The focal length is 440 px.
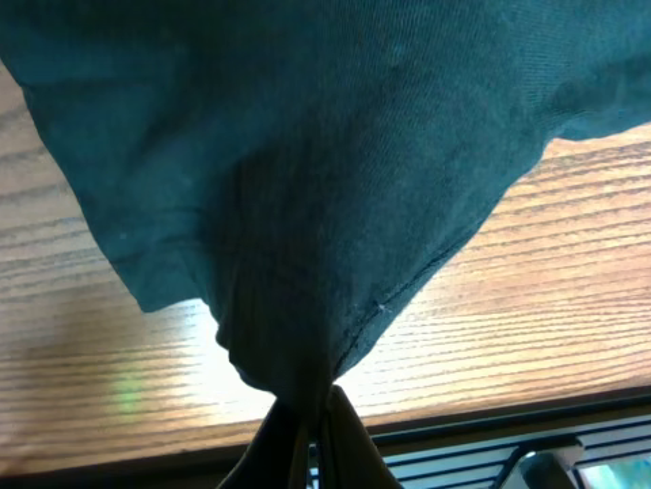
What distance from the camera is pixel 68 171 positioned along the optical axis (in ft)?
0.438

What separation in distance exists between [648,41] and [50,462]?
31.0cm

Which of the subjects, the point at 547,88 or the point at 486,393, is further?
the point at 486,393

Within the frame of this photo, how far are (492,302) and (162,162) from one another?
16.1cm

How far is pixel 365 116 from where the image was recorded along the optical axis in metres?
0.138

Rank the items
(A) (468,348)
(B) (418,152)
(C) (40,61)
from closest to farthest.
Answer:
(C) (40,61)
(B) (418,152)
(A) (468,348)

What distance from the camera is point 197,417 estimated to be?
0.714 ft

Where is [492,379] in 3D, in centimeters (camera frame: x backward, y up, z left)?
(-25.3, -7.7, -9.6)

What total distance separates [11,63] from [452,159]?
133mm

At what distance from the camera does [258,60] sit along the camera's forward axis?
0.412 ft

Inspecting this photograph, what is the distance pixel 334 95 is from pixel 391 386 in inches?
6.37

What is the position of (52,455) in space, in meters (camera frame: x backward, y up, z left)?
(-0.212, -0.104, 0.135)

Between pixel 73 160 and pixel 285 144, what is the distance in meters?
0.065

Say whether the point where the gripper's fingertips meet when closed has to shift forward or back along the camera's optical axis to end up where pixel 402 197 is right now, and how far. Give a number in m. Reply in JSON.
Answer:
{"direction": "forward", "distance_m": 0.058}

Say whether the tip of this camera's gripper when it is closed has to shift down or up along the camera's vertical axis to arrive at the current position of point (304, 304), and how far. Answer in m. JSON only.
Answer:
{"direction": "up", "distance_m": 0.018}

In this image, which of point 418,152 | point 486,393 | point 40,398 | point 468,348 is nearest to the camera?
point 418,152

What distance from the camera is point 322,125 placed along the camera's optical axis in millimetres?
137

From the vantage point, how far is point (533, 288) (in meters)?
0.213

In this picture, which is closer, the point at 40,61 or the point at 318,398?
the point at 318,398

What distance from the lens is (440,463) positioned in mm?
265

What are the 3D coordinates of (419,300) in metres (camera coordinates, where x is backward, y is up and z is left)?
(-0.202, -0.026, -0.043)

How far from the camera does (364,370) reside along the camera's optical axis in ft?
0.731

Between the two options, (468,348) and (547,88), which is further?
(468,348)

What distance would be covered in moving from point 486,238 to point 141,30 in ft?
0.483

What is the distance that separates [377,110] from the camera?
0.451 feet

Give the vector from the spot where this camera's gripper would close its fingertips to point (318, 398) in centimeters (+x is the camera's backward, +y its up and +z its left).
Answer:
(1.1, 0.5, -0.1)

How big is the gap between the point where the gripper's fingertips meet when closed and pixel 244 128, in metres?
0.083
